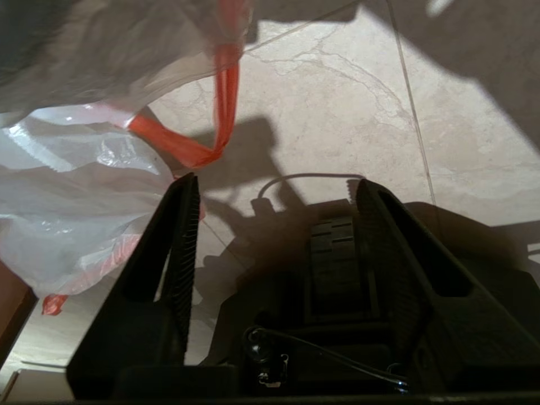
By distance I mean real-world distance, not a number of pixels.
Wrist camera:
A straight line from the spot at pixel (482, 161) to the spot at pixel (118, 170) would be 390 millimeters long.
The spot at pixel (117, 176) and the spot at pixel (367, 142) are 265 millimeters apart.
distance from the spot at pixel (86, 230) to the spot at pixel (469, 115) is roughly 390 millimeters
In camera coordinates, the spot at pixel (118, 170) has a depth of 327 millimeters.
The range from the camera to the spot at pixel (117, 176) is 326 millimeters.
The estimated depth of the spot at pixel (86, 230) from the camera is 320 millimeters.
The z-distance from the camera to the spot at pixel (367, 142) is 409 millimeters.
